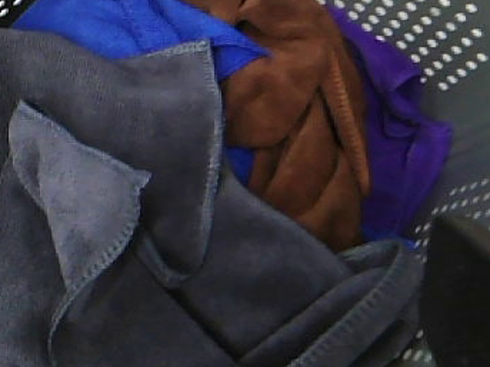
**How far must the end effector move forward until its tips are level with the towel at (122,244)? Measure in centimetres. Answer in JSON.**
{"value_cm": 11.7}

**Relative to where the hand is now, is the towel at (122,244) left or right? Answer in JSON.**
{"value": "left"}

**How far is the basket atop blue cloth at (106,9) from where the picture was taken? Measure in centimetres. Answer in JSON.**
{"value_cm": 35.5}

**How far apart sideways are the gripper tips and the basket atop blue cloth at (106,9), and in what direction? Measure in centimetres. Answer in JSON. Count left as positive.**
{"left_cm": 3.8}

